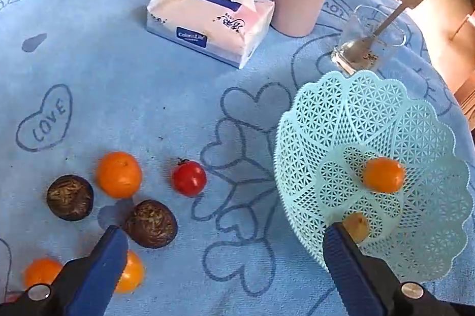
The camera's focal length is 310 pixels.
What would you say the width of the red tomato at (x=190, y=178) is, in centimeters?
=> Approx. 2.8 centimeters.
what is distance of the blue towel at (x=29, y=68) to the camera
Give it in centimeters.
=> Approx. 30.6 centimeters.
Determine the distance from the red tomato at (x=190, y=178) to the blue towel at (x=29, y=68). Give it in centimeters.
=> Approx. 23.8 centimeters.
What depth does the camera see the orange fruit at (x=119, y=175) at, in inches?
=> Approx. 9.5 inches.
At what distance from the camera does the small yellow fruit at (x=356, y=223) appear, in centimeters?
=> Approx. 25.0 centimeters.
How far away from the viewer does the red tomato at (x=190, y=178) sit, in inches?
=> Approx. 10.0 inches.
